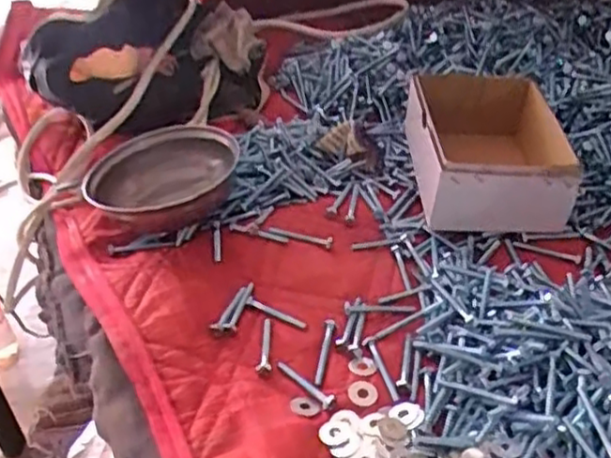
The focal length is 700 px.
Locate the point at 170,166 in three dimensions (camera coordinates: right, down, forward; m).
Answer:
(-0.129, -0.059, 0.666)

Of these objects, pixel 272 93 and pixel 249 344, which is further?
pixel 272 93

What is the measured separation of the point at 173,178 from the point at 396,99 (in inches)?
11.56

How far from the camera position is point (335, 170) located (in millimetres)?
705

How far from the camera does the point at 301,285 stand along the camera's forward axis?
0.590 metres

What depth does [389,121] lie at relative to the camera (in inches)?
31.88

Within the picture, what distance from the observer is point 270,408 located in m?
0.495

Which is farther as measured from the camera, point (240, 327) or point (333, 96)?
point (333, 96)

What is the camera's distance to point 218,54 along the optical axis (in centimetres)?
81.5

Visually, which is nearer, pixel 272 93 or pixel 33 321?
pixel 272 93

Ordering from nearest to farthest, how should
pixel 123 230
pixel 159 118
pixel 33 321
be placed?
1. pixel 123 230
2. pixel 159 118
3. pixel 33 321

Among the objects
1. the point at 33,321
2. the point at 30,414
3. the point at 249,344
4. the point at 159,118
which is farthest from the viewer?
the point at 33,321

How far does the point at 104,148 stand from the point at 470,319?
0.369 metres

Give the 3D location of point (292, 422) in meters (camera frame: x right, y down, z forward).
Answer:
(-0.009, 0.136, 0.487)

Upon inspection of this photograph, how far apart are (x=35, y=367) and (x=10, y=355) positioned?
0.146 feet

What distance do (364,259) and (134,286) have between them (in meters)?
0.200

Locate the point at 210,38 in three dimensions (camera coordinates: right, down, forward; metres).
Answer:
(-0.107, -0.215, 0.791)

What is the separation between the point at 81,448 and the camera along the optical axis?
754mm

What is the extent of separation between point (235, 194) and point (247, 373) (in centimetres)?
20.2

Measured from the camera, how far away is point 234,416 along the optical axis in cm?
49.3

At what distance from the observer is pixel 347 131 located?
703 millimetres

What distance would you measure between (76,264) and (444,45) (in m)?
0.500

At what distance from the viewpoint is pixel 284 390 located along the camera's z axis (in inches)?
20.00
